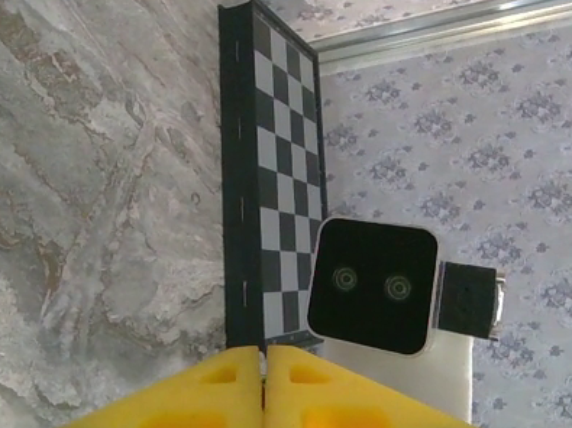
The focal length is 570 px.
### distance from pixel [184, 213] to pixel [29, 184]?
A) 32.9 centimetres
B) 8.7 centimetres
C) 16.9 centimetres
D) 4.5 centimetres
C

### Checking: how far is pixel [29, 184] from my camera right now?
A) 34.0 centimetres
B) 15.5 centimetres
A

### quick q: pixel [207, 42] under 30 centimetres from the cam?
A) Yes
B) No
B

